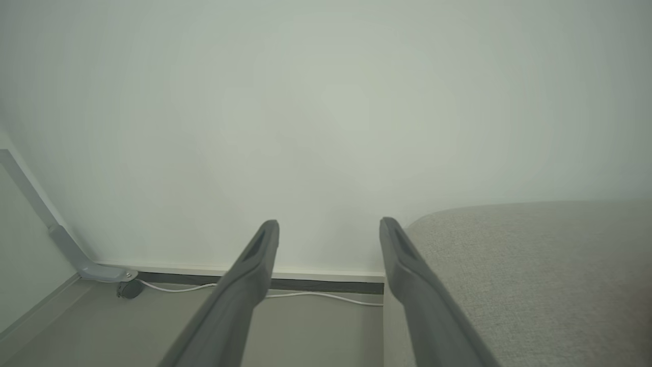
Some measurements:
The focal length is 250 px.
> Which is closer: the seat seen at column 530, row 270, the spot at pixel column 287, row 264? Format: JSON
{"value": "seat seen at column 530, row 270"}
> Need the farther of the spot at pixel column 550, row 303 and the spot at pixel column 407, row 123 from the camera. Format: JSON
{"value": "spot at pixel column 407, row 123"}
> I'd like to know the distance between the seat seen at column 530, row 270 and the spot at pixel column 407, row 123. Measure in cm. Format: JSON
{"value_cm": 28.5}
